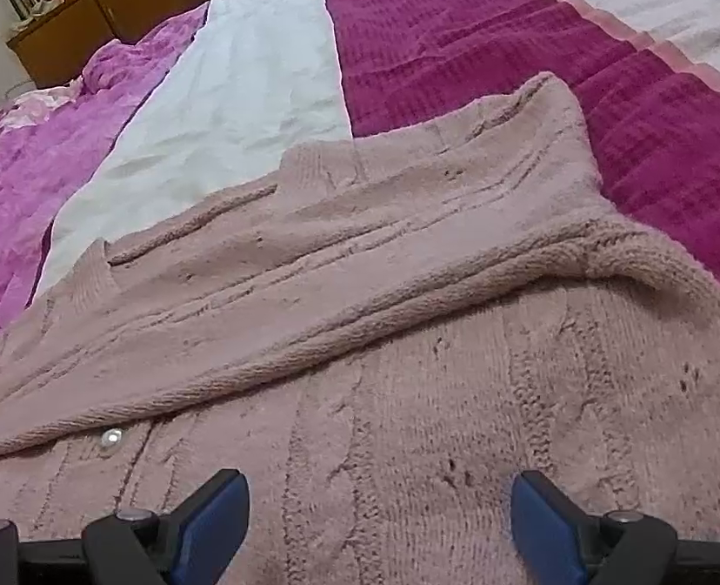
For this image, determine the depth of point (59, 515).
Its depth is about 8.4 in.

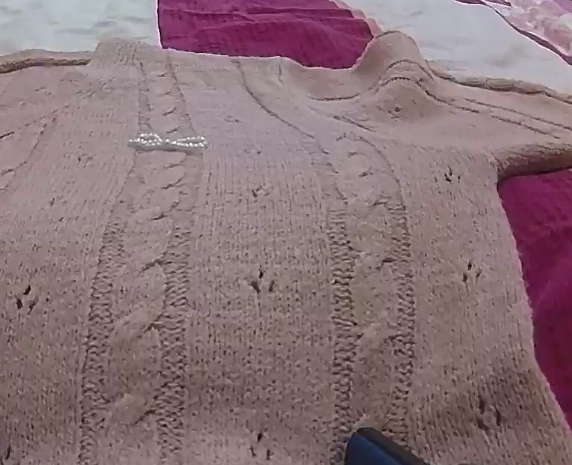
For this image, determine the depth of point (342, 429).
Its depth is about 5.2 in.

